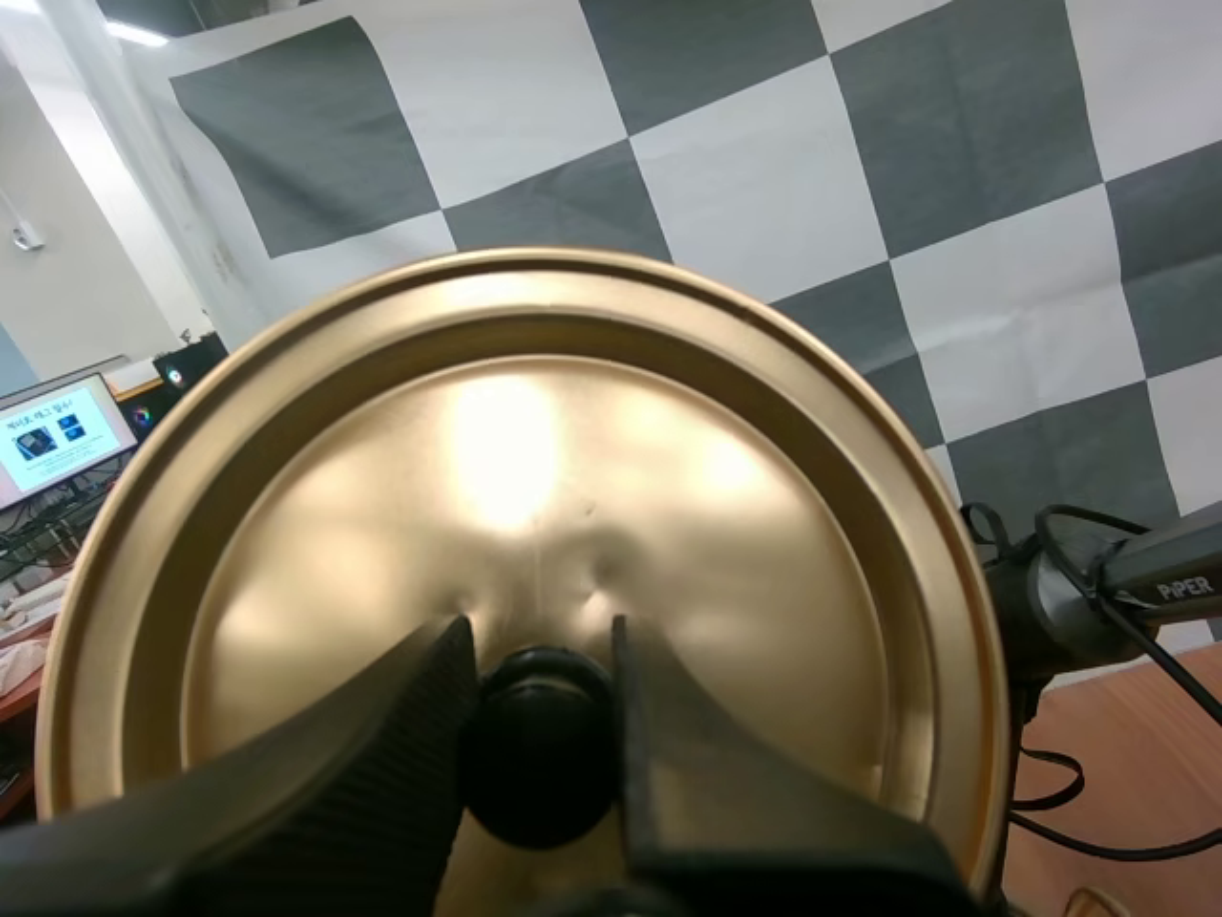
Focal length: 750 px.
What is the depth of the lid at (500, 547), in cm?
14.1
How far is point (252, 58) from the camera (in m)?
0.565
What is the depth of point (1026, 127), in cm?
52.5
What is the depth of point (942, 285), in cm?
57.0
